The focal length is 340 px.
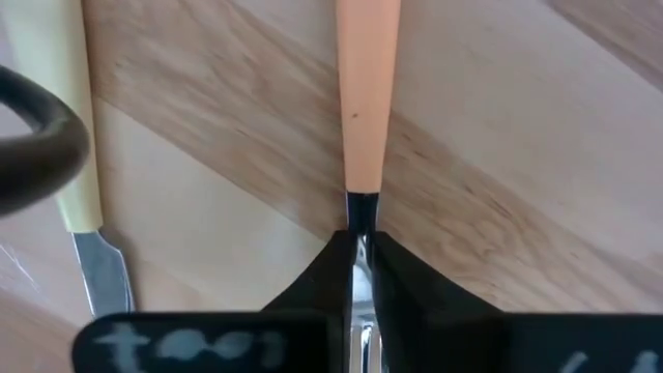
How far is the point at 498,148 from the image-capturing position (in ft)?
0.280

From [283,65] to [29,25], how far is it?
0.205ft

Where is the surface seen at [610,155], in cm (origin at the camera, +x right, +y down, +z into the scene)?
(7.0, -0.9, 8.3)

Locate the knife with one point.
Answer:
(81, 176)

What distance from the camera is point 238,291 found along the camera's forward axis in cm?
10.6

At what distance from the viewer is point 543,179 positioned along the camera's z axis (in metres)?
0.087

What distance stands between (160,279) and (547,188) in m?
0.117

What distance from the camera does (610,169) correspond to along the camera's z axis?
8.4cm

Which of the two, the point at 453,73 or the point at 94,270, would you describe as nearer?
the point at 453,73

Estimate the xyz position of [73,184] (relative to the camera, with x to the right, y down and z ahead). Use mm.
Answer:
(-74, -1, 95)

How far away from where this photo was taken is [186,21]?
0.083m

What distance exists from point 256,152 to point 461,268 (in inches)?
2.63

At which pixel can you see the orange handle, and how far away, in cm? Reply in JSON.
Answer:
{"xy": [367, 93], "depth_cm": 7.9}

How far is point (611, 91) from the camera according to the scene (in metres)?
0.079

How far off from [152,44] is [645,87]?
0.121 meters

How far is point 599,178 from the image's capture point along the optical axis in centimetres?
8.5

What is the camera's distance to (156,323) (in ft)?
0.115
